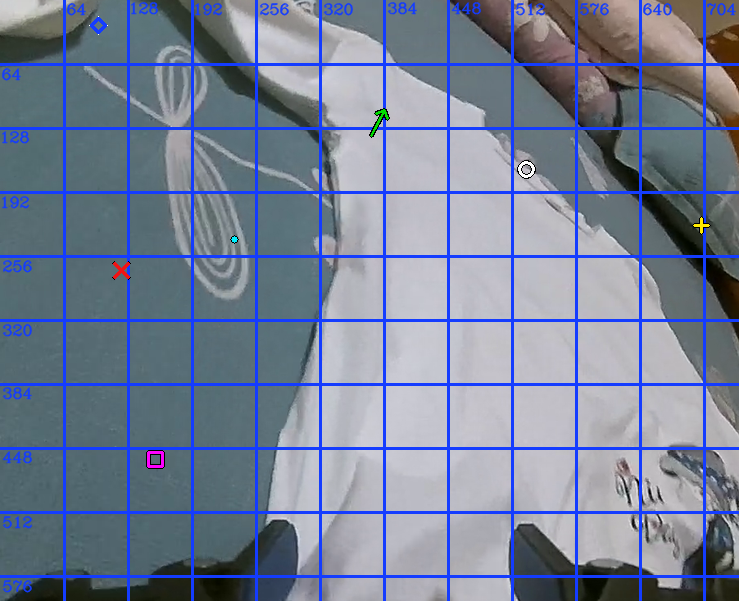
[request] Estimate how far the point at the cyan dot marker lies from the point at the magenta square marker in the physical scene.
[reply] 8.4 cm
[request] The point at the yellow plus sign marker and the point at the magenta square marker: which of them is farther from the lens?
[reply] the point at the yellow plus sign marker
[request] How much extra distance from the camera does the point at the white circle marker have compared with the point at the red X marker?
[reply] 35.5 cm
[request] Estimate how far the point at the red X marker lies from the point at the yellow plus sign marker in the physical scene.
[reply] 108.8 cm
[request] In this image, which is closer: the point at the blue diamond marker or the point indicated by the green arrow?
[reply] the point at the blue diamond marker
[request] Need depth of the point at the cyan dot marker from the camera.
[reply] 19.1 cm
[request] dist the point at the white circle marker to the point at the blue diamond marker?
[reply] 38.3 cm
